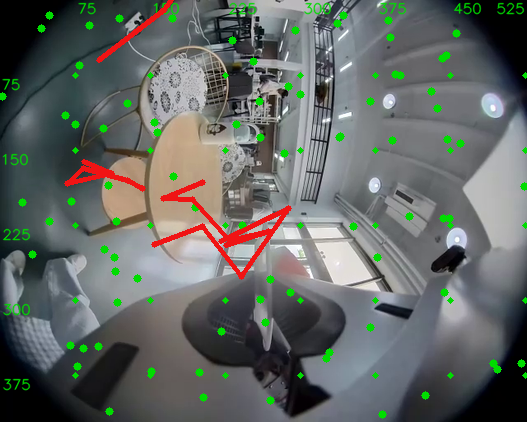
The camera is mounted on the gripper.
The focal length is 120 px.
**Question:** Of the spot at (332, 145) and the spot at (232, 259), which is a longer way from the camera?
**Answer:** The spot at (332, 145)

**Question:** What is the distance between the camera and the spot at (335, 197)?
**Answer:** Roughly 4.99 meters

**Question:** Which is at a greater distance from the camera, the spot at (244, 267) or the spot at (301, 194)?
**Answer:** The spot at (301, 194)

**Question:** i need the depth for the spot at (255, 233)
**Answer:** Roughly 3.79 meters

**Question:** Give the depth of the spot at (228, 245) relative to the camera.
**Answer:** Roughly 3.33 meters

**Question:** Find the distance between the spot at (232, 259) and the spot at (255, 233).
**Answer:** Roughly 1.11 meters

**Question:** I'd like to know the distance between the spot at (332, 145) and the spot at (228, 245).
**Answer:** Roughly 5.08 meters

